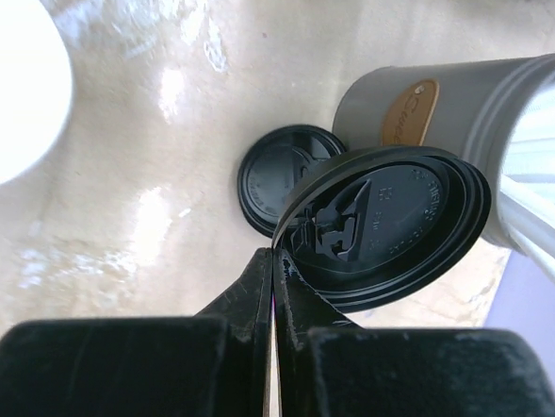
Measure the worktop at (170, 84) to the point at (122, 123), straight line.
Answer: around 4.1 cm
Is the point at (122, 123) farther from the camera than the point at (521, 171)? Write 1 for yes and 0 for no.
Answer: 1
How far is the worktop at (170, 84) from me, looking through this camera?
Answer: around 25.0 cm
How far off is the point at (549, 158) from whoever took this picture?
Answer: around 20.3 cm
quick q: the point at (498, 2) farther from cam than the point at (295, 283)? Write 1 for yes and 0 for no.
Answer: 1
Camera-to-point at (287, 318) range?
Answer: around 7.8 cm
